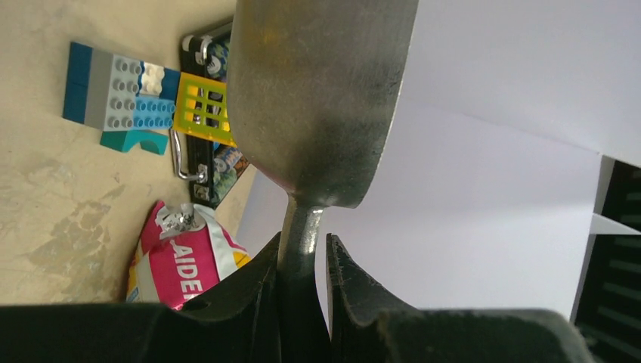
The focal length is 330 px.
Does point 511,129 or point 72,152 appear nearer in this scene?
point 72,152

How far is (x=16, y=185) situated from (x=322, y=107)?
0.294 meters

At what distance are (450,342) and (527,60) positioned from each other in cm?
73.2

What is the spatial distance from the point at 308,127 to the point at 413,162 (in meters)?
0.858

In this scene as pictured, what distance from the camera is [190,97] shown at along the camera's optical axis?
35.1 cm

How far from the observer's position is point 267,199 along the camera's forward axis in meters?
0.921

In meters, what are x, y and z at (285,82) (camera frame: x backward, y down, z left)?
(-0.087, -0.027, 0.011)

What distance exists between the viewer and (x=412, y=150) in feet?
2.985

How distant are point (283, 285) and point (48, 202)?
29.7 centimetres

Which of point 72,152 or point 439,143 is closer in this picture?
point 72,152

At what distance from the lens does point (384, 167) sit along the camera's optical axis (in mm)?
911

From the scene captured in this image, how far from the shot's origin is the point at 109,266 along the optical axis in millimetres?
395

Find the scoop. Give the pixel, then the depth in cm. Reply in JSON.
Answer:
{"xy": [317, 98], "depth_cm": 8.5}

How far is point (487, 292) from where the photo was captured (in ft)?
2.903

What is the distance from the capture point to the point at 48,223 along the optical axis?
0.291m

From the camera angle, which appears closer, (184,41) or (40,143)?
(40,143)

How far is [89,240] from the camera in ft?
1.139

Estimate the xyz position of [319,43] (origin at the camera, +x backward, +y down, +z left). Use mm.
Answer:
(-82, -35, 2)
